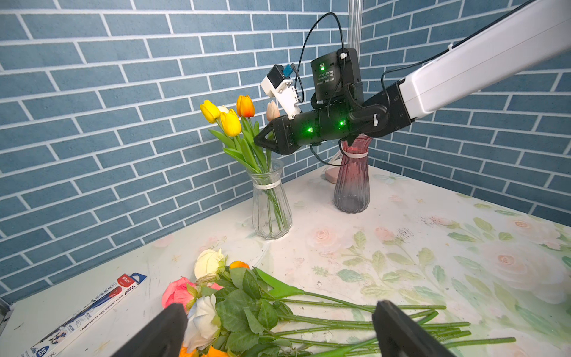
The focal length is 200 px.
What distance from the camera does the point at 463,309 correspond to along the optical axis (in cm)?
33.7

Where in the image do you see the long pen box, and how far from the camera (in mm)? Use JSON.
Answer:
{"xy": [83, 312], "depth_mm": 406}

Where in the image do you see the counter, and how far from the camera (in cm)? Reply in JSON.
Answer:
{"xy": [401, 216], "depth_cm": 54.7}

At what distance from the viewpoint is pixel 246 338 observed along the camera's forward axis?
11.87 inches

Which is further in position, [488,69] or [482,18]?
[482,18]

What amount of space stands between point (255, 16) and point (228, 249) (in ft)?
1.98

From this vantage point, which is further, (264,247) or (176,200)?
(176,200)

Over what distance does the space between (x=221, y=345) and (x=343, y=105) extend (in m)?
0.40

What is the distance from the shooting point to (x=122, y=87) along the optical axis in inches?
17.73

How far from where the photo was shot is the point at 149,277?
47.0 centimetres

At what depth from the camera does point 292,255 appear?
0.47m

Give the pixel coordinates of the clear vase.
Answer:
(271, 204)

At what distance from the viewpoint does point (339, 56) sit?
11.99 inches

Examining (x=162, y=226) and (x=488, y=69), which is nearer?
(x=488, y=69)

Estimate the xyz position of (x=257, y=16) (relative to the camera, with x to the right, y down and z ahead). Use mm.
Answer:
(-60, -459, 561)

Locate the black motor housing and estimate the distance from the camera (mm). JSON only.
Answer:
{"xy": [335, 75], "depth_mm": 313}

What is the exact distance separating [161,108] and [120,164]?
163 mm

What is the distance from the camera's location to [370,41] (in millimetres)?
716

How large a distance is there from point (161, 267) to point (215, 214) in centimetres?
20.5

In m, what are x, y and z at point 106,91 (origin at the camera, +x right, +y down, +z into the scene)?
(-0.377, -0.205, 0.438)

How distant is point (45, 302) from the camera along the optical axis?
1.444 feet
